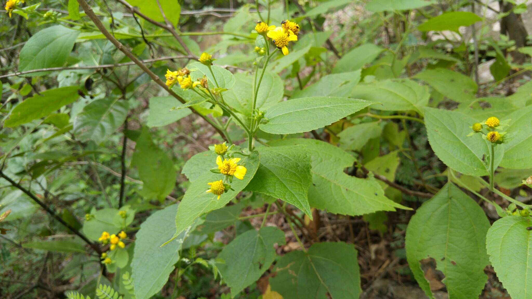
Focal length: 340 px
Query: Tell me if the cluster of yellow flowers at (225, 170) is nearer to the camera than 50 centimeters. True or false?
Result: True
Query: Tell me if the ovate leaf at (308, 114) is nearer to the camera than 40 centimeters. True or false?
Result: True
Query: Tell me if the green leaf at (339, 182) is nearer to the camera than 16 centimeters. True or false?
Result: False
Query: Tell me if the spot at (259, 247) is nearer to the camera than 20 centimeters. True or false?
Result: False
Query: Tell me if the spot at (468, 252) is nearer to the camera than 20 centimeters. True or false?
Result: False
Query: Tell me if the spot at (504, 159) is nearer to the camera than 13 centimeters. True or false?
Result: False
